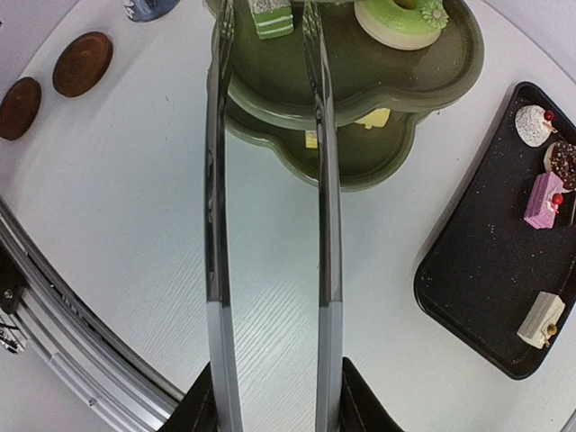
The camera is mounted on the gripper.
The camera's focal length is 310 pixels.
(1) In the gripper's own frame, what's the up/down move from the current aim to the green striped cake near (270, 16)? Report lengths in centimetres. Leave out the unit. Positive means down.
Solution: -13.1
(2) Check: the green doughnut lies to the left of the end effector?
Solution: no
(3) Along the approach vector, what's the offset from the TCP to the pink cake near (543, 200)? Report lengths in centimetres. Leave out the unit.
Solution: 19.3
